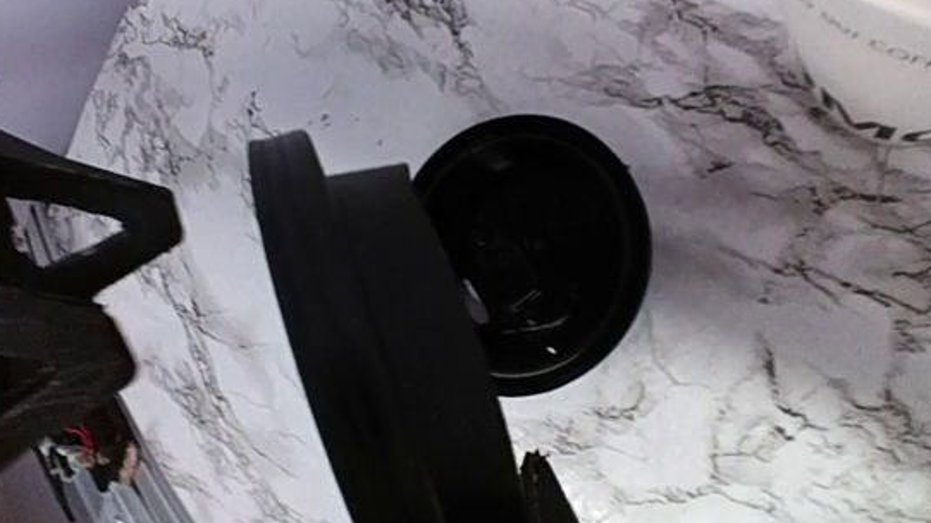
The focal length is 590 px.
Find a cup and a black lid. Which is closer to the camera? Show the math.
Cup: at (897, 69), depth ≈ 8.4 cm
Black lid: at (537, 215), depth ≈ 20.0 cm
Depths: 8.4 < 20.0
Closer to the camera: cup
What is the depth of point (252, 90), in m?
0.31
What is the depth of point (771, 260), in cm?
16.0
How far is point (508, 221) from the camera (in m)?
0.21
